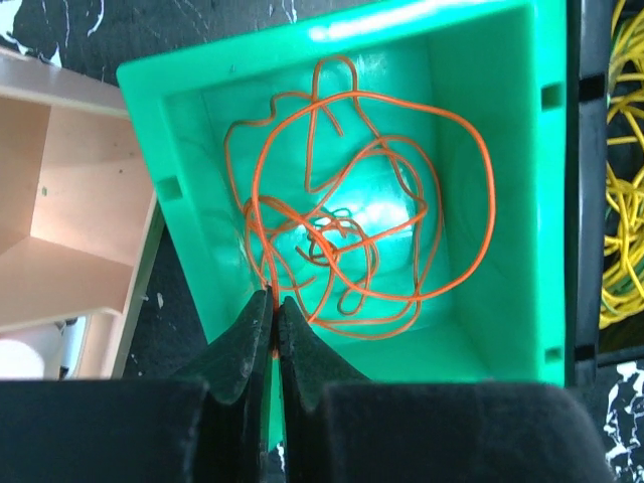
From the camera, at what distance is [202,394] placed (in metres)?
0.035

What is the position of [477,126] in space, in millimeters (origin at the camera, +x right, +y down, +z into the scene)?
(55, -41, 161)

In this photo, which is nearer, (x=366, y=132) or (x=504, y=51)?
(x=504, y=51)

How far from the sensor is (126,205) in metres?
0.199

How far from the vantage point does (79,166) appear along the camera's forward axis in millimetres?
190

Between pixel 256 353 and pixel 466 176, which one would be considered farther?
pixel 466 176

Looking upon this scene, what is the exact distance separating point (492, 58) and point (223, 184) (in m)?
0.110

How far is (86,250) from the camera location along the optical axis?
0.204m

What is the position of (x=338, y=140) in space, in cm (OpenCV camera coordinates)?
(0.7, -4.6, 19.8)

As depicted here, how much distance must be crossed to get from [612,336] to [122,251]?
0.775ft

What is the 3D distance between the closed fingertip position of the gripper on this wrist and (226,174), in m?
0.072

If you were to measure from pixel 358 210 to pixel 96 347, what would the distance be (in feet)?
0.452

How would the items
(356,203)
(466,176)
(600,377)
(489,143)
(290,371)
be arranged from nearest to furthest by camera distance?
(290,371) < (489,143) < (466,176) < (356,203) < (600,377)

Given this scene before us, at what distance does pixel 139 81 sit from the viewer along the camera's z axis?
111 millimetres

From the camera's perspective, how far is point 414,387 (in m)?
0.034

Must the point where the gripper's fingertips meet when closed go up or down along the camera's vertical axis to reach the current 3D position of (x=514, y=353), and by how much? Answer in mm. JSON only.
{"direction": "down", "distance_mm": 24}

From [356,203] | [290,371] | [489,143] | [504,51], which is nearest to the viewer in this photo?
[290,371]

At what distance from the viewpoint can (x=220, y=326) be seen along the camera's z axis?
0.142m

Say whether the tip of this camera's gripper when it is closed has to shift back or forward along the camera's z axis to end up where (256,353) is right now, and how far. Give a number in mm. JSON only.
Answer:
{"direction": "back", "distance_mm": 60}

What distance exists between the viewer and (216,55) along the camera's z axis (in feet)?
0.367

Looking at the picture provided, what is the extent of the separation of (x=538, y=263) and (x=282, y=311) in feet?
0.280

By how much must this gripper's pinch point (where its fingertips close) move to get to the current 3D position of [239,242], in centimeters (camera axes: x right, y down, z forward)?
(-2.1, -1.9, 4.7)

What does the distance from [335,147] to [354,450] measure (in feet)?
0.584

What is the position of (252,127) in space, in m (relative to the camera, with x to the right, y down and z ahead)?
(-0.031, -0.050, 0.191)

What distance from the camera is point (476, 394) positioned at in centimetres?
3.4

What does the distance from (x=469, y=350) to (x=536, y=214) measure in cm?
10.0

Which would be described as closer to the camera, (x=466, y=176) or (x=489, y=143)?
(x=489, y=143)
